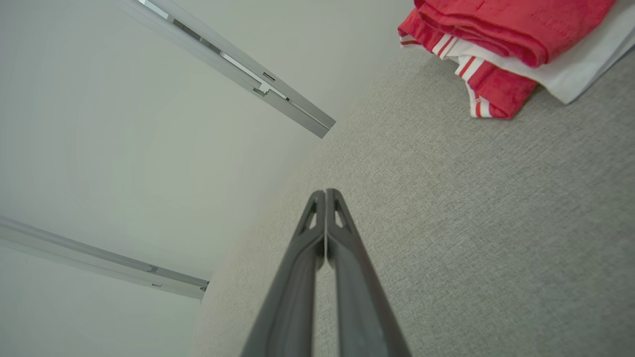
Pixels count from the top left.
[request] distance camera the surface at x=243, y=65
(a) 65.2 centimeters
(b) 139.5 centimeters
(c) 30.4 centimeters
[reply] a
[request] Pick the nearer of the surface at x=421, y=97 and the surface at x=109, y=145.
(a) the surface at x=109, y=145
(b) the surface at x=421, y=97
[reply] b
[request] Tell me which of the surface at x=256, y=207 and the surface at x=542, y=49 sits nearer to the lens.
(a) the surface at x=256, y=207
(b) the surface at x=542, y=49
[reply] b
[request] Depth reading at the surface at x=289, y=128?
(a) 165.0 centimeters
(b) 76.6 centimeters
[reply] b
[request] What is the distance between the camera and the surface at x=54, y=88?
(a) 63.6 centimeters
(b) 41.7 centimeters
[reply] a
